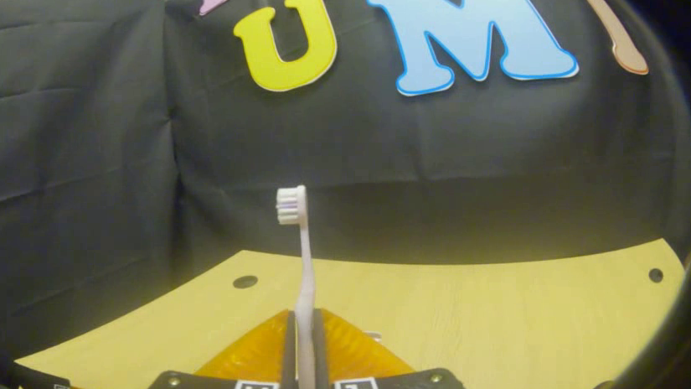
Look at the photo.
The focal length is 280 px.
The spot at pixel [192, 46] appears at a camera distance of 687 millimeters.
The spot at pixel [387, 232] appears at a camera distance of 563 millimeters.
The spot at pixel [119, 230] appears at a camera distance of 637 millimeters.
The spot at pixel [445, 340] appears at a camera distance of 277 millimeters.
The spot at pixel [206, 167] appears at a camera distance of 774 millimeters.
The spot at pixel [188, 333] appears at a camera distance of 314 millimeters.
